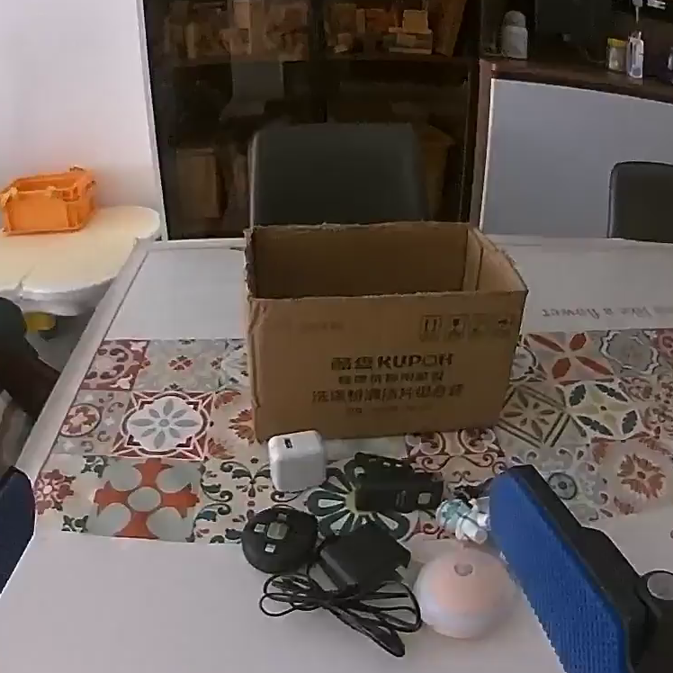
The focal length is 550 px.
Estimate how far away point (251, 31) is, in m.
1.30
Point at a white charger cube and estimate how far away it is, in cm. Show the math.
Position in the image: (295, 457)
Opposite edges: (270, 465), (325, 459)
Size in the image = √((325 - 270)² + (465 - 459)²) = 55 px
Actual size ≈ 4.5 cm
Depth = focal length × actual size / size in the image = 550 × 4.5 / 55 = 45.0 cm
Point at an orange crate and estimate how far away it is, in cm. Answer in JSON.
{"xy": [55, 201], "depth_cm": 162.0}
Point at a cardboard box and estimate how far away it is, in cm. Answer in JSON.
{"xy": [375, 327], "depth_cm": 42.8}
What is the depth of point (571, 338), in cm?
62.1
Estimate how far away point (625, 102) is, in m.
1.13
